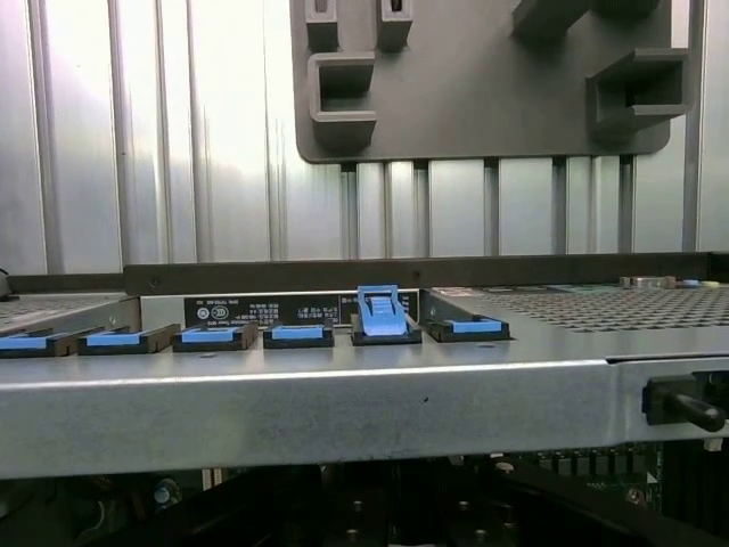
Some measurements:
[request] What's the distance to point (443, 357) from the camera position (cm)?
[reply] 8.9
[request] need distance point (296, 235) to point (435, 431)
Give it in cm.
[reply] 18.2
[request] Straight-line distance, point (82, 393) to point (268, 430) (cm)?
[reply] 3.3
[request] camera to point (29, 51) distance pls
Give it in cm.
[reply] 23.7
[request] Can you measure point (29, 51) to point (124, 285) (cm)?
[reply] 13.4
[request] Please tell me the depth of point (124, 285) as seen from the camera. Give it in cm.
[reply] 24.2
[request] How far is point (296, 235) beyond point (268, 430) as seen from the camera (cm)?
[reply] 16.9
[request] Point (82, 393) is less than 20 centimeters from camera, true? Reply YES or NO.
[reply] YES
